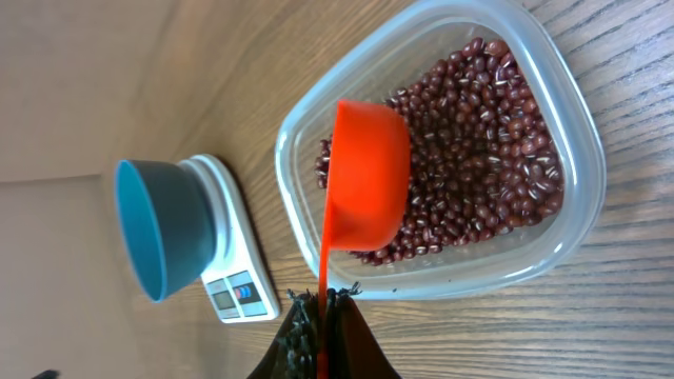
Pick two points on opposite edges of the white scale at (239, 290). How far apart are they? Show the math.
Physical span ~ 21.3 cm
Edge pixels: (193, 156), (250, 321)
Span in pixels = sqrt((250 - 193)**2 + (321 - 156)**2) = 175 px
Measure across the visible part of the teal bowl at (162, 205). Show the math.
Physical span ~ 13.7 cm
Edge pixels: (148, 161), (184, 285)
Span in pixels = sqrt((184 - 148)**2 + (285 - 161)**2) = 129 px
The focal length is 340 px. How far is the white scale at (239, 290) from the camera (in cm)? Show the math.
Distance = focal length * physical span / span in pixels = 340 * 21.3 / 175 = 41.4 cm
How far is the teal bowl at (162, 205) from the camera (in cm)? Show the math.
Distance = focal length * physical span / span in pixels = 340 * 13.7 / 129 = 36.1 cm
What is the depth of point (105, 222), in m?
1.02
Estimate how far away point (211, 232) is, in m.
0.38
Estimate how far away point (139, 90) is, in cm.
63.2
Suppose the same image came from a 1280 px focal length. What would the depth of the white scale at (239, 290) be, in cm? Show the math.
Distance = focal length * physical span / span in pixels = 1280 * 21.3 / 175 = 155.8 cm
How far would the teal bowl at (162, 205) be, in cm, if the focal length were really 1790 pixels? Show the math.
Distance = focal length * physical span / span in pixels = 1790 * 13.7 / 129 = 190.1 cm
